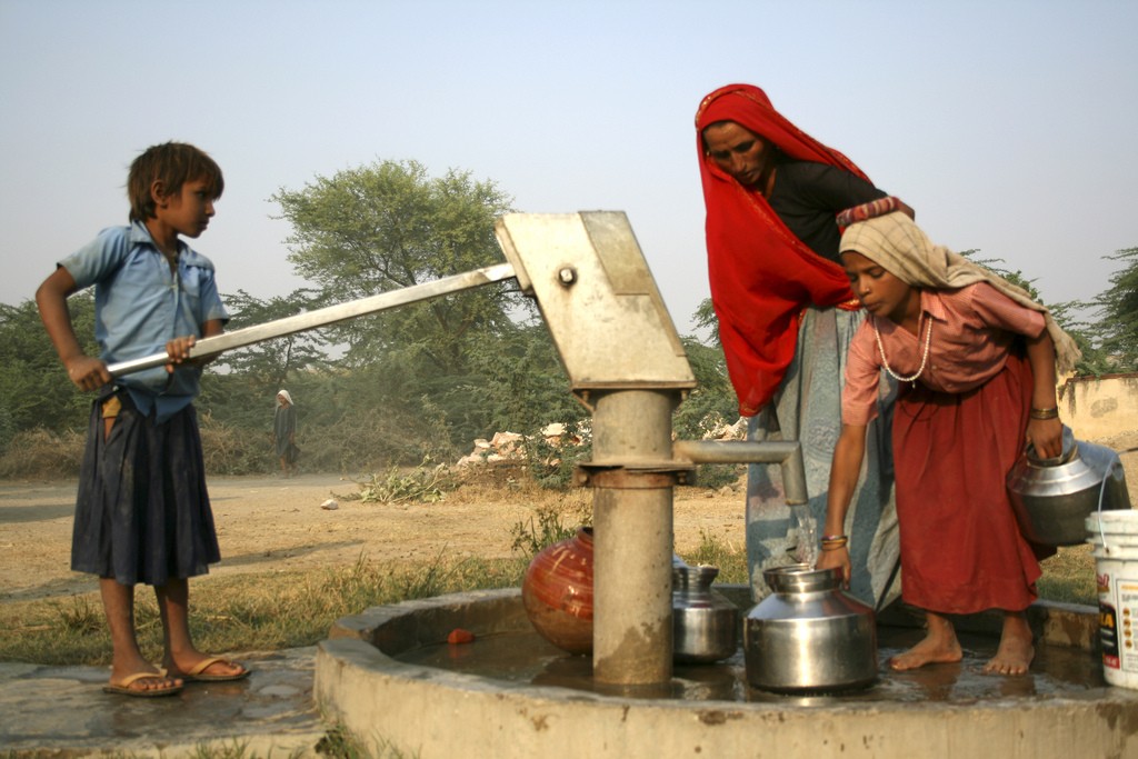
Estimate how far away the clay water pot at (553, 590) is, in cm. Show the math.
Edge pixels: (583, 526), (583, 654)
True size ≈ 38.0 cm
Size in the image = 654 − 526 = 128 px
Focal length ≈ 1130 px
Distance from the camera = focal length × true size / size in the image = 1130 × 38.0 / 128 = 335.5 cm
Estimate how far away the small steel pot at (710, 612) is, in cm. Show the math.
Edge pixels: (705, 565), (705, 663)
True size ≈ 28.1 cm
Size in the image = 663 − 565 = 98 px
Distance from the camera = focal length × true size / size in the image = 1130 × 28.1 / 98 = 324.0 cm
